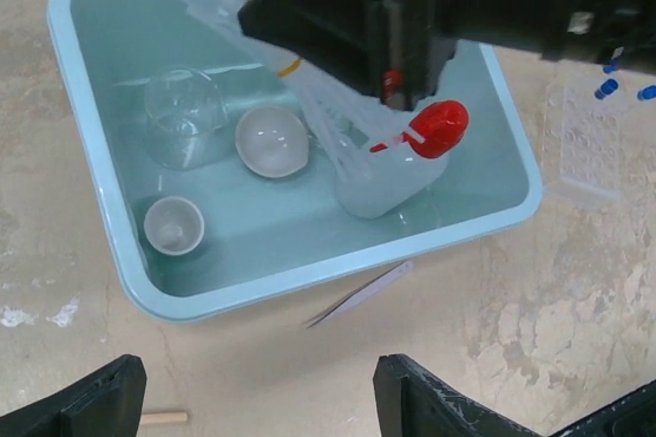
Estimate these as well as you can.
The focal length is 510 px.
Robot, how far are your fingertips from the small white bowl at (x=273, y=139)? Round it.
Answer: approximately 33 cm
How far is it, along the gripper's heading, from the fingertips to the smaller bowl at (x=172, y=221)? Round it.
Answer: approximately 21 cm
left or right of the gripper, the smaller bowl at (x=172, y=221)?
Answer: left
